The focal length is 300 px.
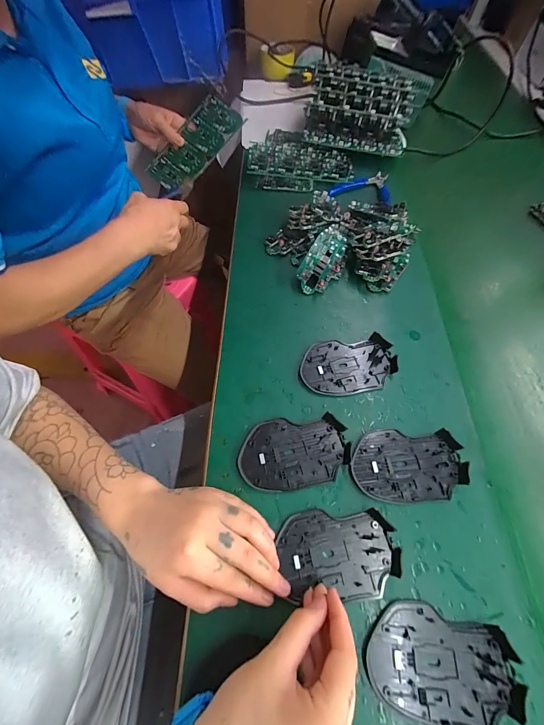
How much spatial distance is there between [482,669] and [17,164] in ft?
2.232

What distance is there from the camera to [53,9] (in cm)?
37.6

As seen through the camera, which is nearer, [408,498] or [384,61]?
[408,498]

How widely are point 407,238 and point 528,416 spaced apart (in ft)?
0.947

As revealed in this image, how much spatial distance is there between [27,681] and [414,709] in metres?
0.284

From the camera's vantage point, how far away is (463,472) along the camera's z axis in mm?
309

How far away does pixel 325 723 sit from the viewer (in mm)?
168

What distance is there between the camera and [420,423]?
13.38 inches

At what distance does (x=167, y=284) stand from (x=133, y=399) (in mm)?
408

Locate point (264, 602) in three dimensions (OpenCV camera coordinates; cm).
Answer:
(-0.6, 20.1, 25.0)

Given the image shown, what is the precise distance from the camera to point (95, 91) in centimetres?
42.3

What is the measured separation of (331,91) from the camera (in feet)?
1.851

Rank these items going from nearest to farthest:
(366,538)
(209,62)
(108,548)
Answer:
1. (366,538)
2. (108,548)
3. (209,62)

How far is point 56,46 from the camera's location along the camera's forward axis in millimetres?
385

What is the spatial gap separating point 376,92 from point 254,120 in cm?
28.0

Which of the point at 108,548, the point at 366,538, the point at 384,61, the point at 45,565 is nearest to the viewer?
the point at 45,565

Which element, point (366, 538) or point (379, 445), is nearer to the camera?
point (366, 538)

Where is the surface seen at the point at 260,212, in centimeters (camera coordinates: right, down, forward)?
(-1.9, -25.6, 51.1)

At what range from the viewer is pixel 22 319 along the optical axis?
376 mm

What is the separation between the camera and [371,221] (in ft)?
1.526

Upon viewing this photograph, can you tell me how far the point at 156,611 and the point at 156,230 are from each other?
51.1 cm

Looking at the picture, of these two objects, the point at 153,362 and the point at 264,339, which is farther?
the point at 153,362

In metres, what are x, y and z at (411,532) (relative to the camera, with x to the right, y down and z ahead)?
(0.135, 0.165, 0.290)
